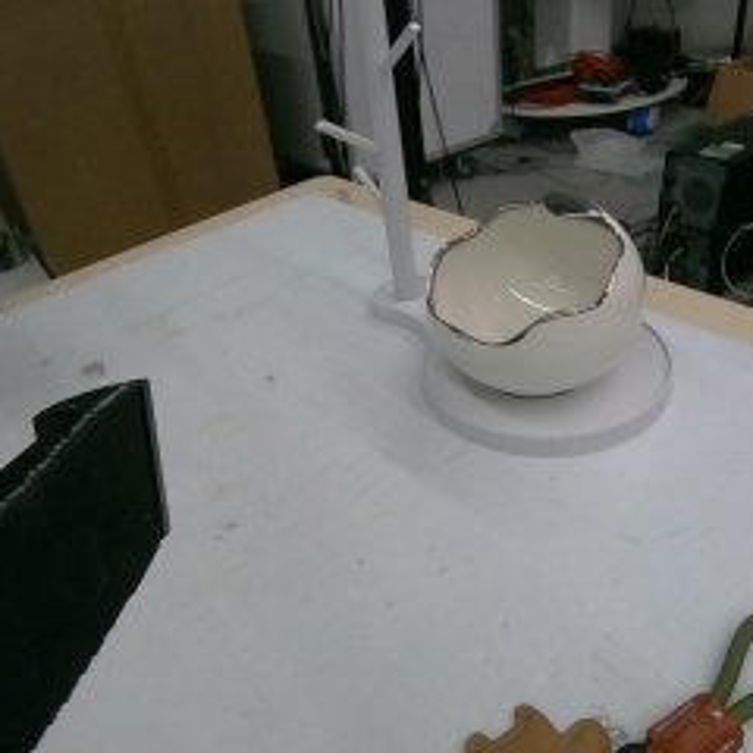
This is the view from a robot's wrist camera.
Is the breadth of the white egg-shaped bowl at 538,280 smaller than 30 cm? Reply YES or NO. YES
Looking at this photo, what's the depth of the white egg-shaped bowl at 538,280, in cm? 46.3
